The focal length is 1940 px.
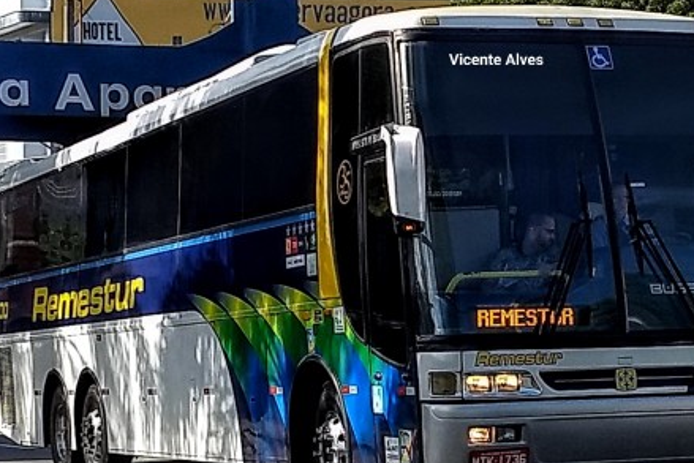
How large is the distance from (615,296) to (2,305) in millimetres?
12332

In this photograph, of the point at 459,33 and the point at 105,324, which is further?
the point at 105,324

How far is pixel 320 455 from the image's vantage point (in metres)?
14.2

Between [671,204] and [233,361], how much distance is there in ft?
14.8

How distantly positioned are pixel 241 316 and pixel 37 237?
21.7 feet

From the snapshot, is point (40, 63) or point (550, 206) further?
point (40, 63)

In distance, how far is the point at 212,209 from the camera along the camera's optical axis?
16.1 meters

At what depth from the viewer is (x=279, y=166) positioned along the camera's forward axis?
14.7 meters

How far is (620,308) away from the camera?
41.1 feet

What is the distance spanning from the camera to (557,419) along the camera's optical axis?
12.3 meters

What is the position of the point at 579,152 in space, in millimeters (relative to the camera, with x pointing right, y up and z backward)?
(1522, 518, -12688)

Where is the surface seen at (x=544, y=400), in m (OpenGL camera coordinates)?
(1.26, -1.08, -12.37)

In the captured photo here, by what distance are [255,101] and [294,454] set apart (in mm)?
2841

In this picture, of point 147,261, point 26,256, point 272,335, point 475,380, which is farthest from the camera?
point 26,256

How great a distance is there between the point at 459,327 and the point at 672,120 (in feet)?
6.80

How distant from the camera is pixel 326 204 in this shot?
1368 centimetres

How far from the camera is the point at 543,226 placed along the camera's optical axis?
12.5 meters

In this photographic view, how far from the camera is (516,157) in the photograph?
12586 millimetres

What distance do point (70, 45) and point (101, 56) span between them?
1.36 ft

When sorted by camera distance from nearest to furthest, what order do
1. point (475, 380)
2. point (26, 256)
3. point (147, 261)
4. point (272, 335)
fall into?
1. point (475, 380)
2. point (272, 335)
3. point (147, 261)
4. point (26, 256)

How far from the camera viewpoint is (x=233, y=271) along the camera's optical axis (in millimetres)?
15690

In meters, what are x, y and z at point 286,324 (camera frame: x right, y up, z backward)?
(-0.45, -0.70, -14.60)

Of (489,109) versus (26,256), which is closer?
(489,109)
